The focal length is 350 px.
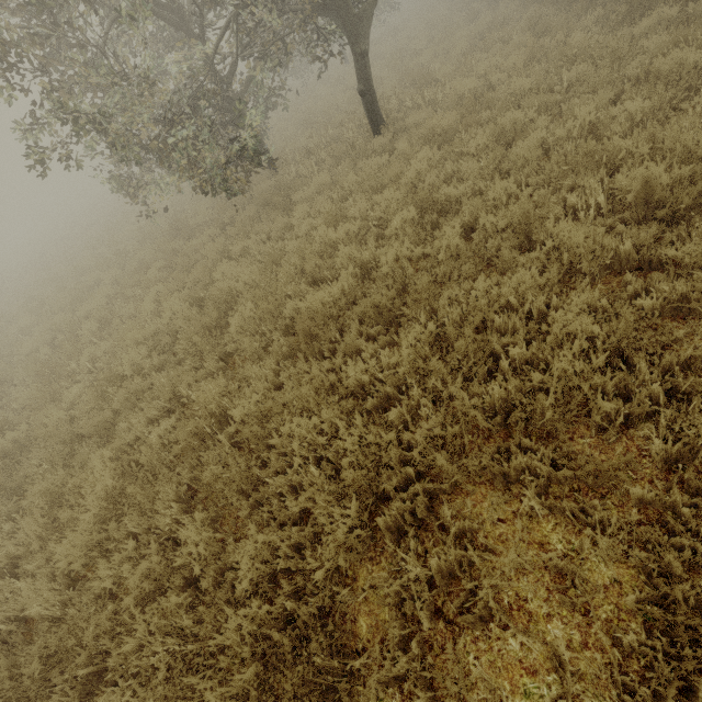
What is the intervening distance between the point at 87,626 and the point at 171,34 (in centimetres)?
1368

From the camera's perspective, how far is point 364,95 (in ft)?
28.4

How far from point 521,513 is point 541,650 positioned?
2.66 ft

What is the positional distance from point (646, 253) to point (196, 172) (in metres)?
8.48

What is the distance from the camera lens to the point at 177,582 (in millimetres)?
3379

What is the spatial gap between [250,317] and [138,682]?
450 centimetres

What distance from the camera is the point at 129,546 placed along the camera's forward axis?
348cm

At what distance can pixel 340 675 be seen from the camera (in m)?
2.50

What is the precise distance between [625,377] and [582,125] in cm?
462

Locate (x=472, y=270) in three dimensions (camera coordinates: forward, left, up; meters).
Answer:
(4.41, -1.52, 1.01)

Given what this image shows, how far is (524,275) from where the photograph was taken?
3.85 m

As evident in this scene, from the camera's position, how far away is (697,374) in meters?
2.86

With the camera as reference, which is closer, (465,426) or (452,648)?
(452,648)

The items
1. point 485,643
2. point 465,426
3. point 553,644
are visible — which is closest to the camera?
point 553,644

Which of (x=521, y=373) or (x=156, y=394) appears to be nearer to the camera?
(x=521, y=373)

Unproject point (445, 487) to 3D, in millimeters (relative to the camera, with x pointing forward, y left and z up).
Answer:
(2979, -805, -1159)

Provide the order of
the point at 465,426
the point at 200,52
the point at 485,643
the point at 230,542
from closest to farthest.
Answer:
the point at 485,643 < the point at 465,426 < the point at 230,542 < the point at 200,52

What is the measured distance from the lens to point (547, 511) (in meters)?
2.48

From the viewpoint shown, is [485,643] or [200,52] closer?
[485,643]

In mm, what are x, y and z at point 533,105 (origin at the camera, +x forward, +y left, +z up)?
(6492, -3378, 4534)

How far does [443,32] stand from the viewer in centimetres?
1441

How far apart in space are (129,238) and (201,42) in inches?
386

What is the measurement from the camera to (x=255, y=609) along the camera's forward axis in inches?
100
